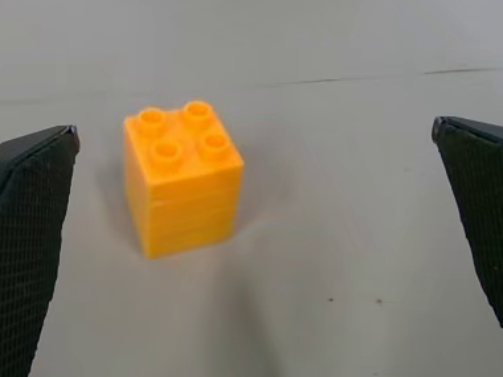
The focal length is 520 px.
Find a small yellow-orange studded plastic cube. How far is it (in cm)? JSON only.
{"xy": [182, 176], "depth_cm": 15.4}
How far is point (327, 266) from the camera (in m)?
0.18
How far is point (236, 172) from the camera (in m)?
0.16
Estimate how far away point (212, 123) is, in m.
0.17
